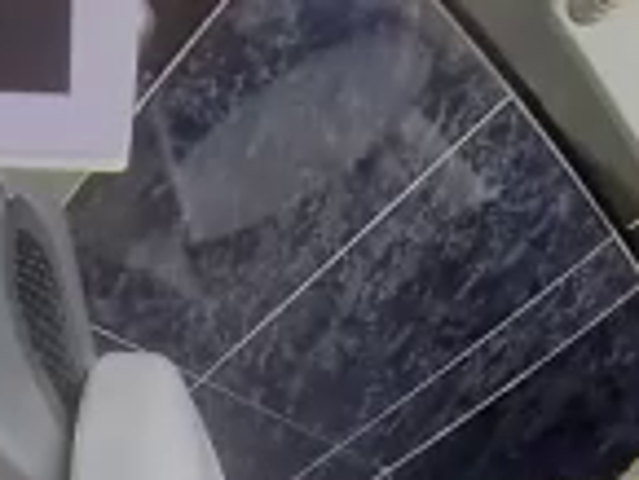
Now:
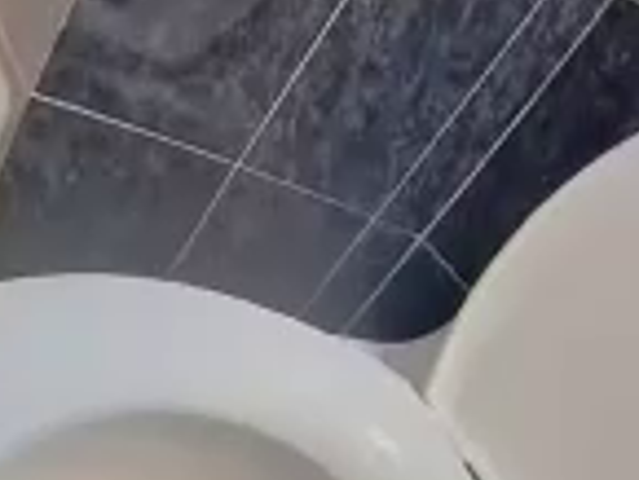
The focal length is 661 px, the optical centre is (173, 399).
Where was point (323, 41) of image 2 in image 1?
[307, 290]
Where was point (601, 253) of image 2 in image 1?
out of view
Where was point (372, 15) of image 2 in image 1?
[362, 275]
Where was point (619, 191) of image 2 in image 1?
out of view
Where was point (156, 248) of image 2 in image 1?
hidden
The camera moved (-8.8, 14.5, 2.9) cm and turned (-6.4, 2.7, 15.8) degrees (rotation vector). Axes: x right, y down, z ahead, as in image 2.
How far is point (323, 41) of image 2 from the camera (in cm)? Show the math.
In image 1: (307, 290)
Lens distortion: too large to triangulate
Depth ≈ 58.7 cm
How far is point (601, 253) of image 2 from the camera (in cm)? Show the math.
In image 1: out of view, so can't triangulate
Depth ≈ 45.7 cm
